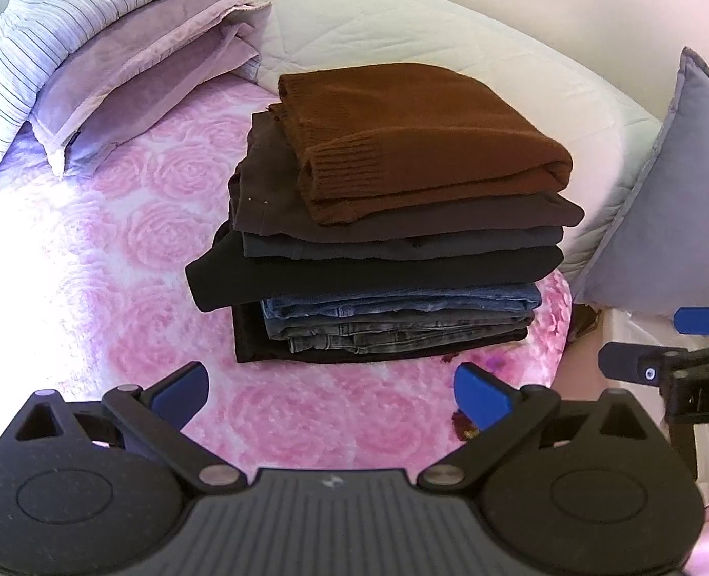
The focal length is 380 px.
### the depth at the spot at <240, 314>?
Approximately 37.1 cm.

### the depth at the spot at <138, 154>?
Approximately 46.2 cm.

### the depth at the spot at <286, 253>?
Approximately 29.5 cm.

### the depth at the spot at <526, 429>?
Approximately 7.4 cm.

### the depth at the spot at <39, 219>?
Approximately 36.8 cm.

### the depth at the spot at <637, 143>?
Approximately 42.6 cm.

